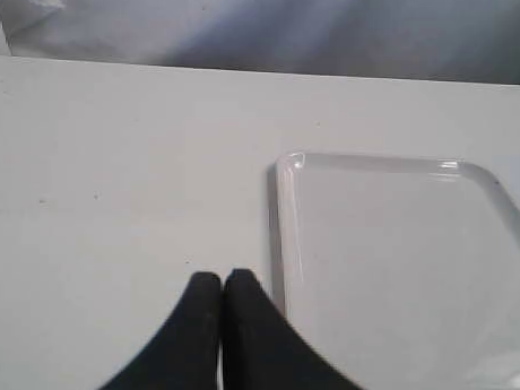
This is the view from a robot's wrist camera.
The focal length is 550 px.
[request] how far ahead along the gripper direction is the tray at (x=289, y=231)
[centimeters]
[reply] 28.4 centimeters
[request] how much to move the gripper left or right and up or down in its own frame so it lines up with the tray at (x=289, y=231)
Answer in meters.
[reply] 0.053 meters right, 0.111 meters down
